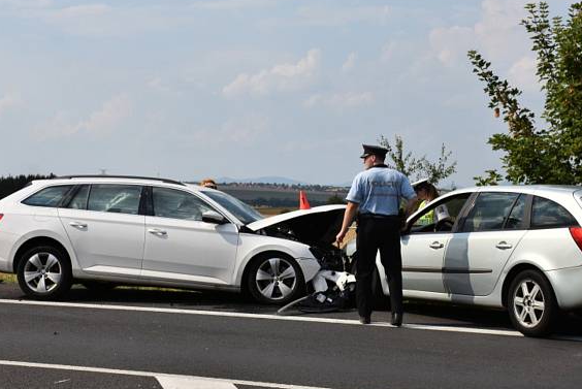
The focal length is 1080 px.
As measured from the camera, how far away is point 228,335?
10.4 m

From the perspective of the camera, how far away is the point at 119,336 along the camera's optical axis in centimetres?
1028

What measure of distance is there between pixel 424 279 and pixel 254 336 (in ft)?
7.69

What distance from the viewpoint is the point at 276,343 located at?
32.6 ft

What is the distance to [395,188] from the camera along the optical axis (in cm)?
1144

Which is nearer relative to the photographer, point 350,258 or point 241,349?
point 241,349

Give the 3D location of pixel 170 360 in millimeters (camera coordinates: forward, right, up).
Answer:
(8873, -981, -1357)

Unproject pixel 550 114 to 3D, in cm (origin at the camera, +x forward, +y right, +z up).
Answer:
(1895, 458, 142)

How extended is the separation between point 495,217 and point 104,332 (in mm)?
4137

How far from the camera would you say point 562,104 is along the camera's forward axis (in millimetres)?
18358

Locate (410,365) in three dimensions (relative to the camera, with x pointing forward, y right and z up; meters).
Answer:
(8.69, 0.96, -1.38)

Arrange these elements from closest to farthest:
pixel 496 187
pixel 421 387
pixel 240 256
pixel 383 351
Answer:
pixel 421 387
pixel 383 351
pixel 496 187
pixel 240 256

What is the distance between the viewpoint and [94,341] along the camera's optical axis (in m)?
9.98

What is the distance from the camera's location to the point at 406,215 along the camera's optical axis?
38.7 ft

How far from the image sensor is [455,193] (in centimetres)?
1206

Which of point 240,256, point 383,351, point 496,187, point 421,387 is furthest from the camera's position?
point 240,256

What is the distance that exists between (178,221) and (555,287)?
528 centimetres

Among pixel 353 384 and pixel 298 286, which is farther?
pixel 298 286

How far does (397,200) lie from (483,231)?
0.96m

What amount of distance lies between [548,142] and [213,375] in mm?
11977

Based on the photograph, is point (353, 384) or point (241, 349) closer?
point (353, 384)

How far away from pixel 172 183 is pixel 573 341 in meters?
5.82

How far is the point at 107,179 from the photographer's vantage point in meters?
14.2
